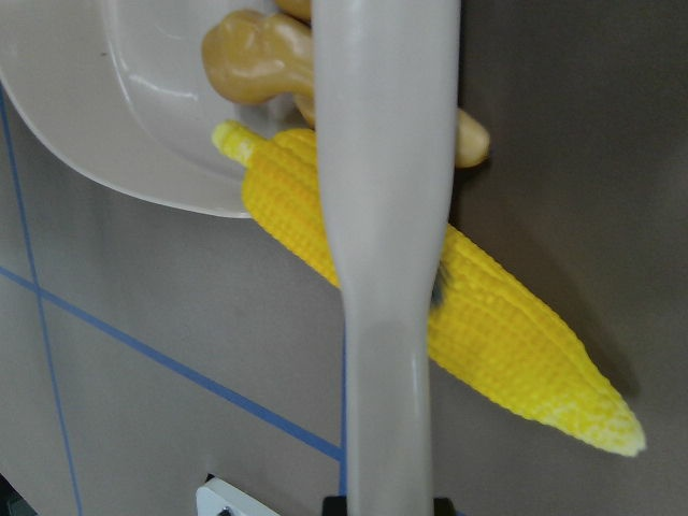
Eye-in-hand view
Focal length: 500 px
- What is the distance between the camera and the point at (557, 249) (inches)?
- Maybe 7.6 inches.
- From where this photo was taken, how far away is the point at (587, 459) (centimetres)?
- About 20.7 centimetres.
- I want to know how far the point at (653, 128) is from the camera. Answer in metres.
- That's 0.165 metres.
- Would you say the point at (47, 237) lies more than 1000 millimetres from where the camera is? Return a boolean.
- false
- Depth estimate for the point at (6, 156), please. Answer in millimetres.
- Around 481 millimetres.
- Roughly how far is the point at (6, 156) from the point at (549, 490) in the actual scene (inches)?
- They're about 21.0 inches apart.
